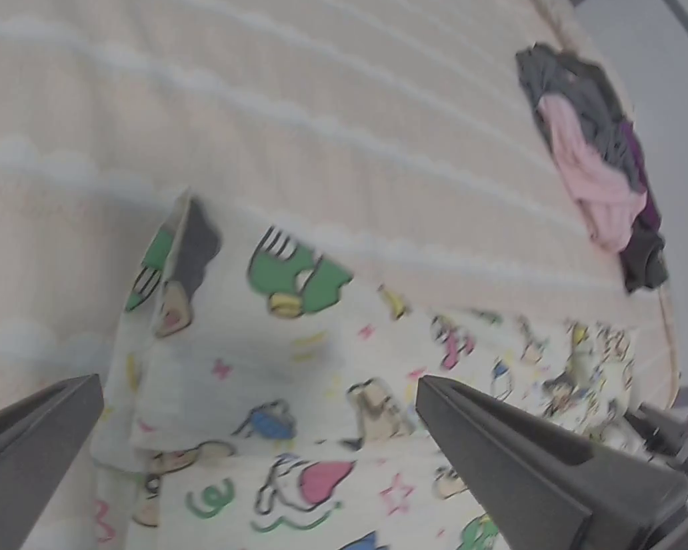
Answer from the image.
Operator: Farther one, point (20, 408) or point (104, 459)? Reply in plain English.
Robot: That would be point (104, 459).
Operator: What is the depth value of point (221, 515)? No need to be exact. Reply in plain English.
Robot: Around 13 cm.
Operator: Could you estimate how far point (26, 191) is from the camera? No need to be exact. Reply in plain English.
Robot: It's 10 cm away.
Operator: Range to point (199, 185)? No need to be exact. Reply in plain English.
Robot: It's about 15 cm away.
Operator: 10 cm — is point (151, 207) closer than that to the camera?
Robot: No
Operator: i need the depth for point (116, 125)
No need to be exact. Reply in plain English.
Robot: 13 cm or so.
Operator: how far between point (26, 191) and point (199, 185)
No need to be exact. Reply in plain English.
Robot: 8 cm
